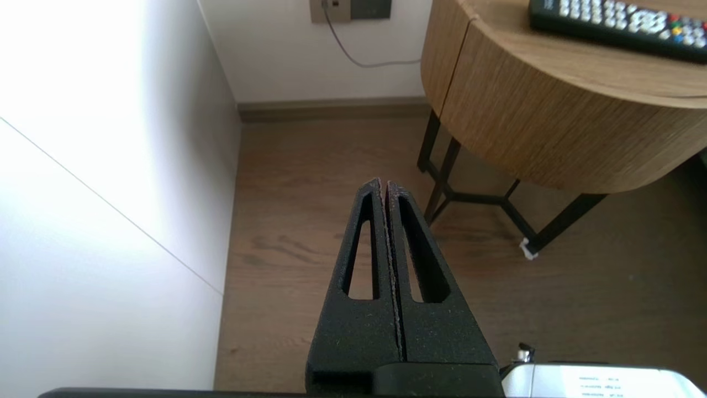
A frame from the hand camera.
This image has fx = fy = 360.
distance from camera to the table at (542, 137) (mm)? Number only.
385
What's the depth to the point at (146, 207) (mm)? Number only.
476
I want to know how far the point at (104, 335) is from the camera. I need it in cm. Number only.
38.0
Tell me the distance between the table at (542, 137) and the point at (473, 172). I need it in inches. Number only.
23.2
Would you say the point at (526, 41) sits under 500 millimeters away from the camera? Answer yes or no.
Yes
